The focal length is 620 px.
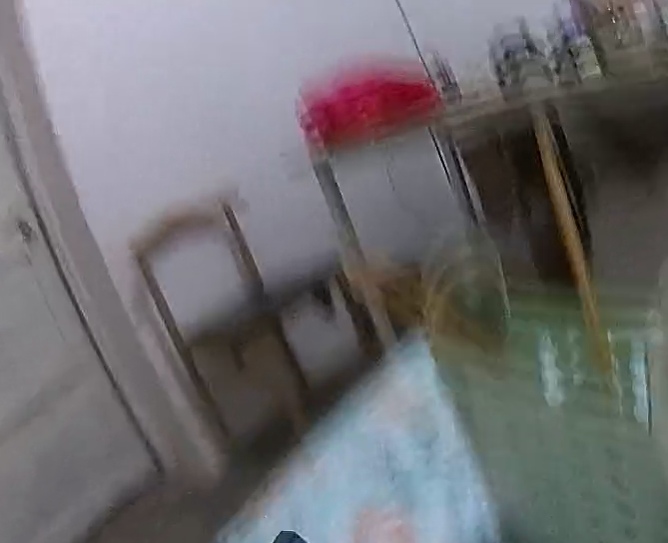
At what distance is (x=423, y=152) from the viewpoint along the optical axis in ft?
6.67

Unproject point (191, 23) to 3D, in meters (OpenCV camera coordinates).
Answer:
(-0.507, -0.811, 1.879)

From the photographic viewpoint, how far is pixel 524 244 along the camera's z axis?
4.446 ft

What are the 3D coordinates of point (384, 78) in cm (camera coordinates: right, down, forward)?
(9.4, -43.4, 133.8)

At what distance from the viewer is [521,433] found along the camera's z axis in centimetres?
24.2

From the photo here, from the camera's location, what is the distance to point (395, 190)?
2111 millimetres

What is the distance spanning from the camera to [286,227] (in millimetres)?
2051

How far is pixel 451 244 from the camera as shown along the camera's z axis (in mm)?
1497

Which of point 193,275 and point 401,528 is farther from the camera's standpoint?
point 193,275

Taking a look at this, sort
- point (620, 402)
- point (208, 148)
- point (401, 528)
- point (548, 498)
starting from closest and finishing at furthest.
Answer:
1. point (620, 402)
2. point (548, 498)
3. point (401, 528)
4. point (208, 148)

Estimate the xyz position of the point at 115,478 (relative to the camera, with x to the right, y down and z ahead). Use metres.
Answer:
(-0.733, 0.611, 1.814)

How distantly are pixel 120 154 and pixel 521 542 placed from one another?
5.419 ft

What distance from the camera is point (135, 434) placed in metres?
1.88

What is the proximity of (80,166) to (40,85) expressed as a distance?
270mm

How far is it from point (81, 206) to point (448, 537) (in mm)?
1516

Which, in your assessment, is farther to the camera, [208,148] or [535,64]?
[208,148]

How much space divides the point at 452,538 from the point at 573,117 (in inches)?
78.61

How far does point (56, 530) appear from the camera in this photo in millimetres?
1638

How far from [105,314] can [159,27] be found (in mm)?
881

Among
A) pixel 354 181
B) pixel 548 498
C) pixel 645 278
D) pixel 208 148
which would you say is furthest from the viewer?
pixel 354 181

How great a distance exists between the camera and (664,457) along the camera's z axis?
0.18m

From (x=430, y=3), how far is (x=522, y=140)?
2.984 feet

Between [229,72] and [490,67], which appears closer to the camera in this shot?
[490,67]
